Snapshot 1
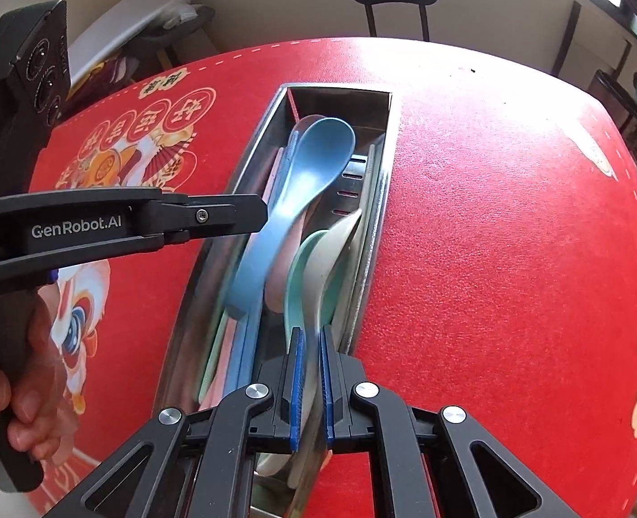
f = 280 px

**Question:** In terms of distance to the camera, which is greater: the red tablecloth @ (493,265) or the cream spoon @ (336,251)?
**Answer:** The red tablecloth

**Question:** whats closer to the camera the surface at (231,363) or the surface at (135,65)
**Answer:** The surface at (231,363)

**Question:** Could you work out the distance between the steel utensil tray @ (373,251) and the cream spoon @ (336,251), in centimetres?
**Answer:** ~2.0 cm

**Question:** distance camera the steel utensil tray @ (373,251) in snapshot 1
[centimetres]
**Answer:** ~13.4 cm

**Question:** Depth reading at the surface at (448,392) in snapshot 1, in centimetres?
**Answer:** ~13.9 cm

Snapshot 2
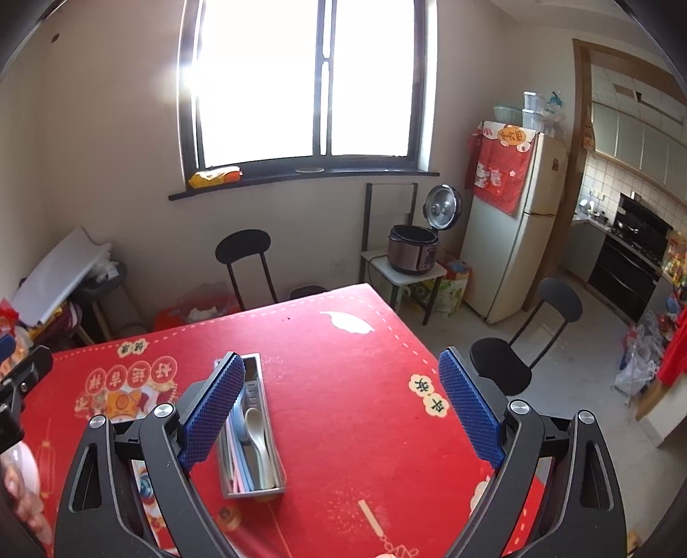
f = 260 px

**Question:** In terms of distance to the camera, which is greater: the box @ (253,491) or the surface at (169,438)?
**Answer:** The box @ (253,491)

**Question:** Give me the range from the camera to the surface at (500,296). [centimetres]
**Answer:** ~157.4 cm

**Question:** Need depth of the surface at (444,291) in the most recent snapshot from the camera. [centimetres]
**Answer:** ~168.5 cm

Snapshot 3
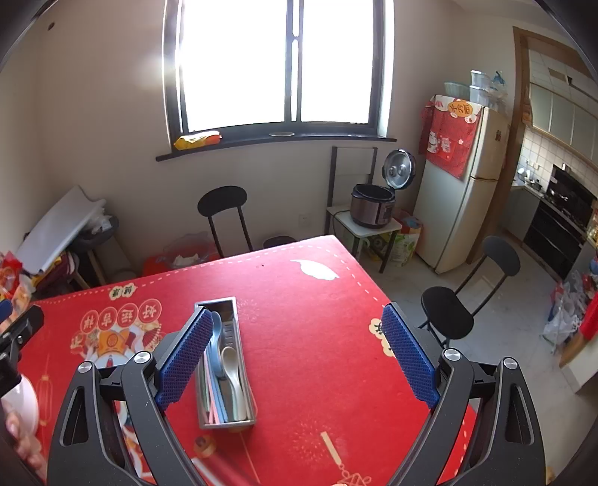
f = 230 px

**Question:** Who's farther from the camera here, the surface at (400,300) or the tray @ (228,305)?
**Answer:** The surface at (400,300)

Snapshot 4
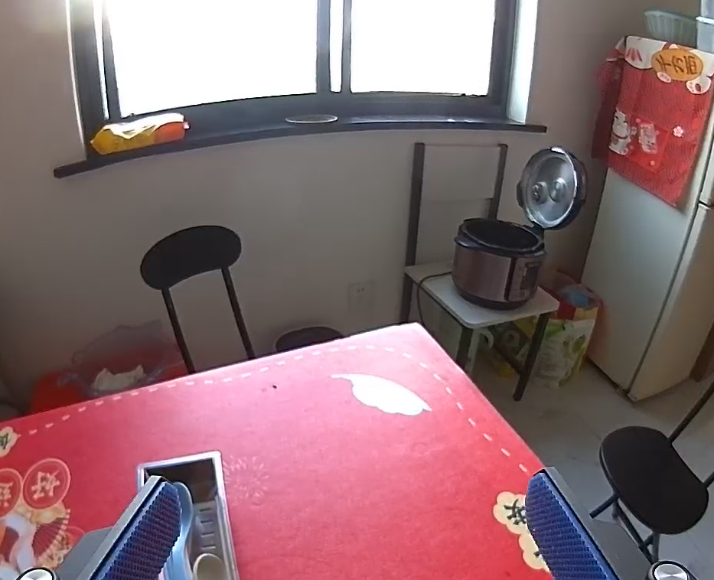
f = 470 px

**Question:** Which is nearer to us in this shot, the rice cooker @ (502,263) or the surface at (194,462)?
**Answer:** The surface at (194,462)

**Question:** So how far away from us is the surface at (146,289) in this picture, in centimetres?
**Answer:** ~128.5 cm

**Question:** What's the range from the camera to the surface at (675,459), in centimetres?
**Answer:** ~87.7 cm

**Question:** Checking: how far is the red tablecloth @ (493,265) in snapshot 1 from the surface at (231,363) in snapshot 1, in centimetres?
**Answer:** ~18.0 cm

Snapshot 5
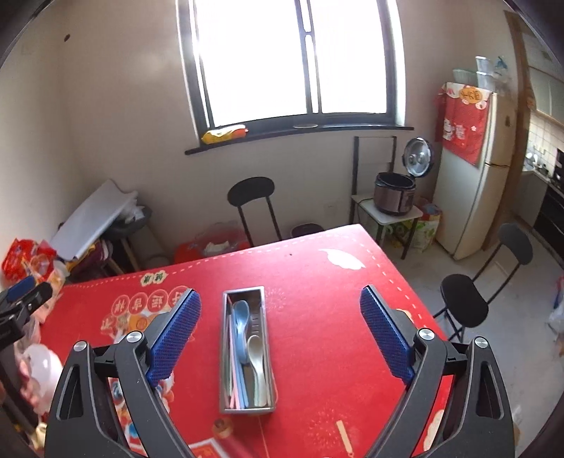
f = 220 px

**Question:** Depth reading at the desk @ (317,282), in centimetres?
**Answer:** ~54.3 cm

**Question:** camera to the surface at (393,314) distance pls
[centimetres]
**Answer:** ~8.7 cm

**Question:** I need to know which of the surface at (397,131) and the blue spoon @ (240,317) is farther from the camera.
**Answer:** The surface at (397,131)

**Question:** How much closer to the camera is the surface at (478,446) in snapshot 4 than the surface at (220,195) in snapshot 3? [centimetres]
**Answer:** 46.4 cm

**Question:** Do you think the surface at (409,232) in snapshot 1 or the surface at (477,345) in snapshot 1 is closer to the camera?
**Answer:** The surface at (477,345) in snapshot 1

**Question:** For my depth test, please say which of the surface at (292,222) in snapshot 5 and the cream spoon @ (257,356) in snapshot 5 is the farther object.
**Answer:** The surface at (292,222) in snapshot 5

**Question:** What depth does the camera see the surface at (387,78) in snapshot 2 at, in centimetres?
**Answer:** ~123.9 cm

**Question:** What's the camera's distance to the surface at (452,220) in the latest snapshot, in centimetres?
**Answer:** ~133.1 cm

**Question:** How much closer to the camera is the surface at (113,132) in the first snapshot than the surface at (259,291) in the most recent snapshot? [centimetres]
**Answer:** 19.5 cm

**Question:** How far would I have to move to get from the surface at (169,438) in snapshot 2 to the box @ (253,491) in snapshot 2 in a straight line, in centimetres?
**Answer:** ~34.2 cm

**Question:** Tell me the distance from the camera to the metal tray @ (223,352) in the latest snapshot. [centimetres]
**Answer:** ~37.4 cm

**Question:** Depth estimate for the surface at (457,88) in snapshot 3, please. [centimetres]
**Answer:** ~100.0 cm

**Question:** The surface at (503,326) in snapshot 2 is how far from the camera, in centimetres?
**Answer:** ~170.5 cm

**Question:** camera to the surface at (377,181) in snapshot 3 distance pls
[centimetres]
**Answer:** ~163.1 cm

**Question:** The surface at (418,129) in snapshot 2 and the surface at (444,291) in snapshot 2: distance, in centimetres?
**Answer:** ~110.9 cm

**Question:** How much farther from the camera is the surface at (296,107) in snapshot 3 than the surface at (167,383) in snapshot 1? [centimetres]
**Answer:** 111.5 cm

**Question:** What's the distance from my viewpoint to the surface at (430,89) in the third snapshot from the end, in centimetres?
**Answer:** ~126.7 cm

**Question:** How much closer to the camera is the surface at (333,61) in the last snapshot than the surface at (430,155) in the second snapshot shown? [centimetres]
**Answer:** 43.5 cm

